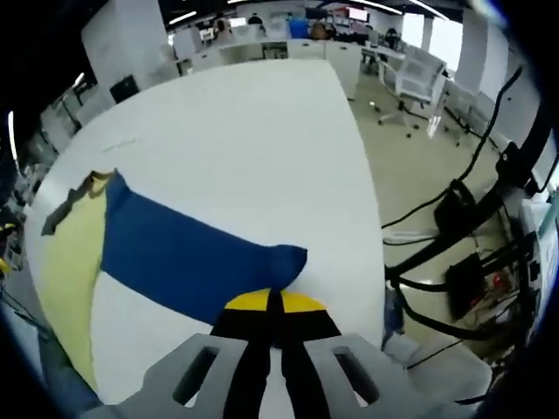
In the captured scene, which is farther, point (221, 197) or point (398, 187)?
point (398, 187)

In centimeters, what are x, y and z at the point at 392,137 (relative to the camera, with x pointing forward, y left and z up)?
(144.5, -113.6, 70.8)

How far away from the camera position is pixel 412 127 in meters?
1.54

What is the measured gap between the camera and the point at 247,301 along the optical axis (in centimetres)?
9.4

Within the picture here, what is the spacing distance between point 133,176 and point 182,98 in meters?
0.36

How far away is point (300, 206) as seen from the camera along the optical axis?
0.21 metres

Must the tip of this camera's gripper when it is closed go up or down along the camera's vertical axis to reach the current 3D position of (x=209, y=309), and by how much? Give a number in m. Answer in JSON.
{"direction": "down", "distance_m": 0.042}

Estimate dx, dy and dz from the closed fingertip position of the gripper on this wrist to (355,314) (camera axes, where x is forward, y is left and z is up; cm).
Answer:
(1.5, -6.3, -4.3)

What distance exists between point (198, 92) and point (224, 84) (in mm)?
91

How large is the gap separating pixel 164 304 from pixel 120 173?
1.064 feet

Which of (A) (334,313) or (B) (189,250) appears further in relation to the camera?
(B) (189,250)

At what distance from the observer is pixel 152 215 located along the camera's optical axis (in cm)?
22.2

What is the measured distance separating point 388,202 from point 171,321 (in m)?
1.30

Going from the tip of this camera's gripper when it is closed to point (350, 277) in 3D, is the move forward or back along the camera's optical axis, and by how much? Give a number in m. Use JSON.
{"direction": "forward", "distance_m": 0.035}

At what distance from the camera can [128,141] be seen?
37.7 centimetres

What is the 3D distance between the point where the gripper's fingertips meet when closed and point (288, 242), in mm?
65

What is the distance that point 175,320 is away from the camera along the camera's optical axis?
149 mm

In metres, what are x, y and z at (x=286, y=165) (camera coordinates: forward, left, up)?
(0.248, -0.014, 0.061)

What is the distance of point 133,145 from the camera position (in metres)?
0.36

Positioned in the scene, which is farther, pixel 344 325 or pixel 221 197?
pixel 221 197

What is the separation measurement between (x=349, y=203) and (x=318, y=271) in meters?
0.09

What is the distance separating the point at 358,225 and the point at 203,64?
246.4cm

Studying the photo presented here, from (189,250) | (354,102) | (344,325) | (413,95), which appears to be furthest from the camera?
(354,102)

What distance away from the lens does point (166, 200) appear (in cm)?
23.8

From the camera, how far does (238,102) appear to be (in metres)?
0.38

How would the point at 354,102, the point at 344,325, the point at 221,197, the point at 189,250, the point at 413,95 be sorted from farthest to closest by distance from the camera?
the point at 354,102 → the point at 413,95 → the point at 221,197 → the point at 189,250 → the point at 344,325

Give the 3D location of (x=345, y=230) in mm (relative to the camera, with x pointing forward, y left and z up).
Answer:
(190, -75, -22)
